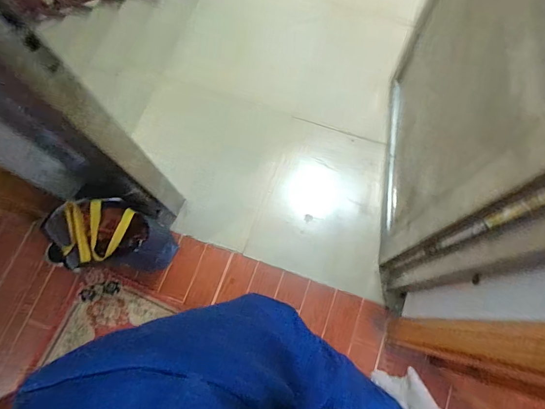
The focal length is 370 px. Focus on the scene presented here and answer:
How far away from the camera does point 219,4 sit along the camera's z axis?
1.686 m

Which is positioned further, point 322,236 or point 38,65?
point 322,236

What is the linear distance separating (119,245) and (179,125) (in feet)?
2.053

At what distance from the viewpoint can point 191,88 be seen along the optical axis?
1655mm

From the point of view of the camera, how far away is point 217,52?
165.2cm

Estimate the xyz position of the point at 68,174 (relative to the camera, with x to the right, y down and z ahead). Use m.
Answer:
(-0.685, -0.102, 1.262)

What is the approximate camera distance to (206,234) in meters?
1.390

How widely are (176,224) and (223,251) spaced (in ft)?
0.675

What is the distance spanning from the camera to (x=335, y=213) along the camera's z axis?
137.5cm

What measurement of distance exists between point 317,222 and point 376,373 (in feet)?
2.083

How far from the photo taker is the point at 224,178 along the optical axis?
4.724ft

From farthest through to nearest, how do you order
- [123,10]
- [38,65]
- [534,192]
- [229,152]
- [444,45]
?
[123,10]
[229,152]
[444,45]
[38,65]
[534,192]

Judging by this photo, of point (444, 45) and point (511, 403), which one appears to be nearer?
point (444, 45)

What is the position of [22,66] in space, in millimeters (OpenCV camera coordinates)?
(-400, -221, 605)

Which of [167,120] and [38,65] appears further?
[167,120]

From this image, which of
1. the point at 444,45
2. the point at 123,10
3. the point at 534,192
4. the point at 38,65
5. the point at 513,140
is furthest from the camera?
the point at 123,10

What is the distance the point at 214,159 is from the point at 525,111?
3.642 feet

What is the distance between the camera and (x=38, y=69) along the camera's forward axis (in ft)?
2.058

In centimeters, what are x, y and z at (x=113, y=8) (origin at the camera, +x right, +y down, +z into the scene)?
(-93.4, -115.7, 220.5)

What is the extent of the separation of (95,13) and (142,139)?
1.295 m

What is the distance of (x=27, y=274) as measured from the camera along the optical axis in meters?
1.456

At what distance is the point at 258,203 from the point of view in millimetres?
1395

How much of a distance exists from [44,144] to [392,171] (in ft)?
3.688
